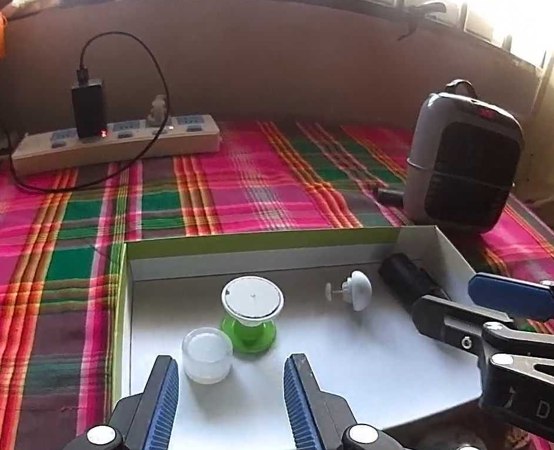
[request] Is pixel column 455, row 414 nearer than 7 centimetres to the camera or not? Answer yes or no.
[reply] No.
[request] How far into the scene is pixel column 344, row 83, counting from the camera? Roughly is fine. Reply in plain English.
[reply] Seen from the camera, pixel column 344, row 83 lies at a depth of 57 centimetres.
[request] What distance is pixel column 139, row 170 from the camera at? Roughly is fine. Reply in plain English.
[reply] Pixel column 139, row 170 has a depth from the camera of 37 centimetres.
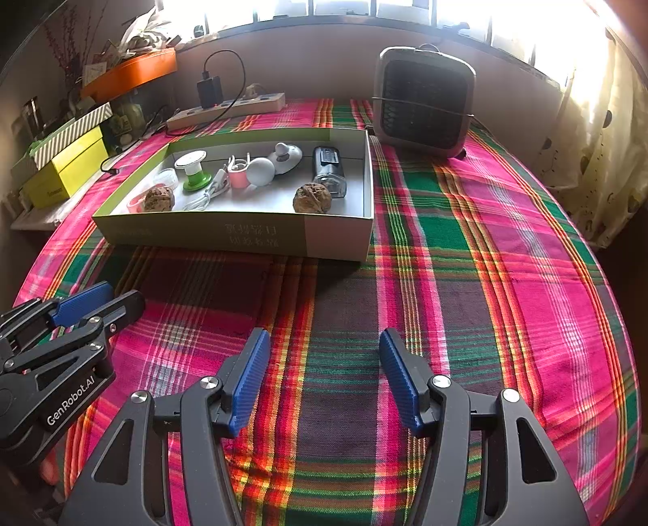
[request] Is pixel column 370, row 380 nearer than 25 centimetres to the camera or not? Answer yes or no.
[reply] Yes.
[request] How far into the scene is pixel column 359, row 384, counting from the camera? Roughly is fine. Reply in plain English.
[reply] Seen from the camera, pixel column 359, row 384 lies at a depth of 11 centimetres.
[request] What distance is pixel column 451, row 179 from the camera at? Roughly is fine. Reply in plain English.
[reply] Pixel column 451, row 179 has a depth from the camera of 22 centimetres.
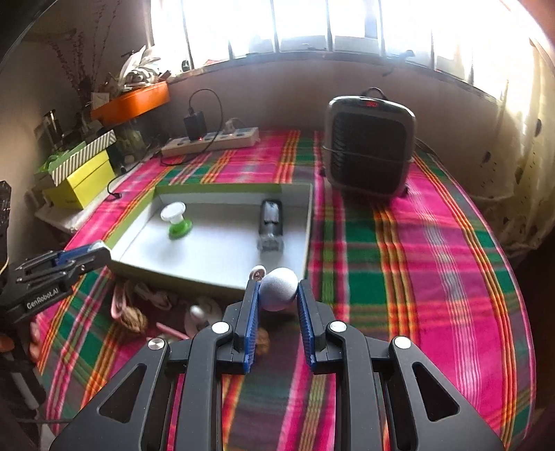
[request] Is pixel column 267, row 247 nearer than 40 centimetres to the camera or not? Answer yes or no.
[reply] Yes.
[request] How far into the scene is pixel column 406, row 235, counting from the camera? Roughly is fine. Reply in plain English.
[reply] Seen from the camera, pixel column 406, row 235 lies at a depth of 22 centimetres.
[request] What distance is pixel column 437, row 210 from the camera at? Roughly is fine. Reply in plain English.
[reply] Pixel column 437, row 210 has a depth from the camera of 25 centimetres.
